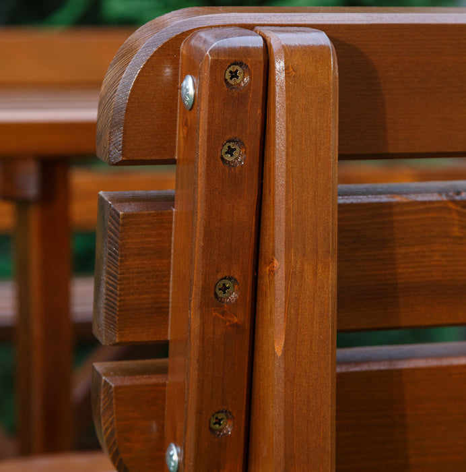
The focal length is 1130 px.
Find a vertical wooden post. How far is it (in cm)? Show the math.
Pixel: (295, 259)
Opposite edges: (292, 468), (302, 30)
Apparent span = √((302 − 292)² + (468 − 30)²) = 438 px
Physical span ≈ 25.5 cm
Distance = focal length × physical span ÷ apparent span = 1130 × 25.5 ÷ 438 = 65.8 cm
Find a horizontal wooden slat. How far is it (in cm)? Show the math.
Pixel: (132, 266)
Opposite edges: (128, 342), (138, 192)
Apparent span = √((138 − 128)² + (342 − 192)²) = 150 px
Physical span ≈ 9.3 cm
Distance = focal length × physical span ÷ apparent span = 1130 × 9.3 ÷ 150 = 70.1 cm
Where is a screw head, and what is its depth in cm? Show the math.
Pixel: (187, 92)
Opposite edges: (187, 75), (187, 109)
Apparent span = 109 − 75 = 34 px
Physical span ≈ 2.0 cm
Distance = focal length × physical span ÷ apparent span = 1130 × 2.0 ÷ 34 = 66.5 cm
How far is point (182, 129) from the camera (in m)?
0.683
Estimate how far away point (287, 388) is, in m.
0.661
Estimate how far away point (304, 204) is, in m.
0.657
